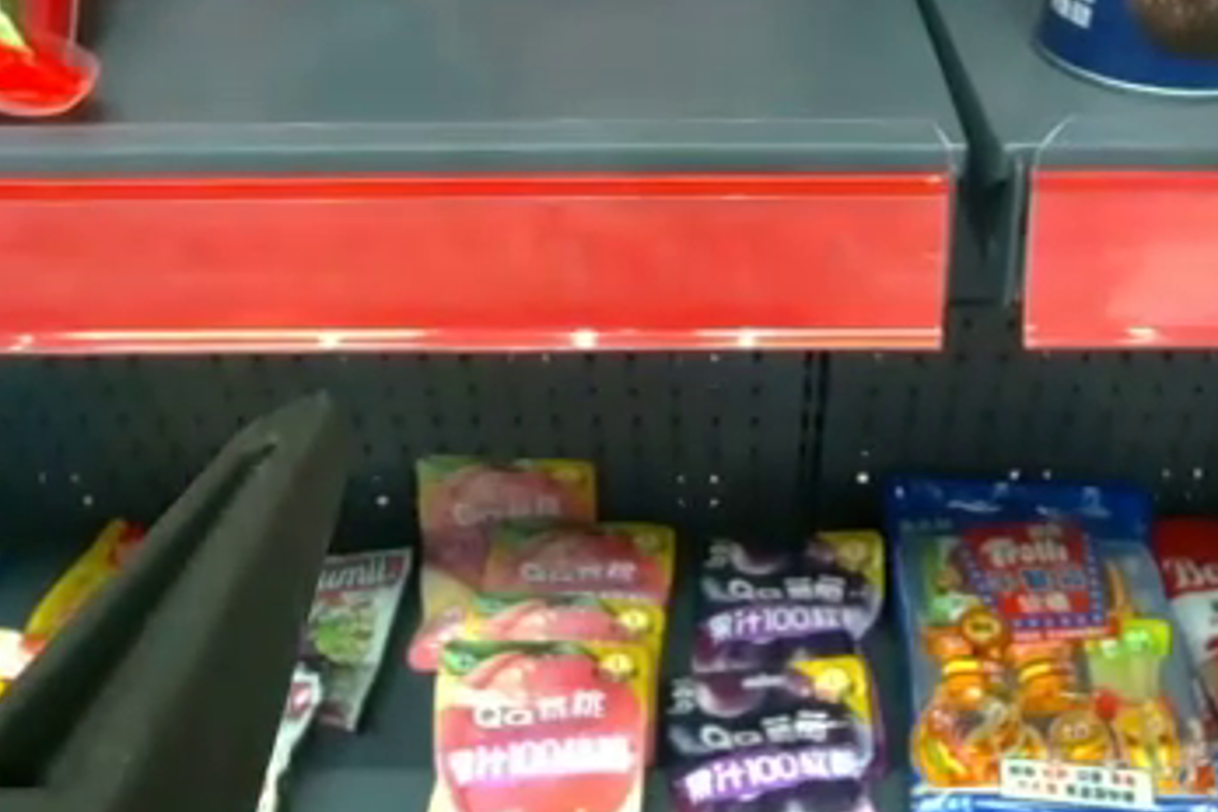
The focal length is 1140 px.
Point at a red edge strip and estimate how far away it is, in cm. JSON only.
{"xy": [505, 260], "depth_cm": 25.7}
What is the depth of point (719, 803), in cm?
57.2
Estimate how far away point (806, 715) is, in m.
0.61
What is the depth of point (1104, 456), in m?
0.70
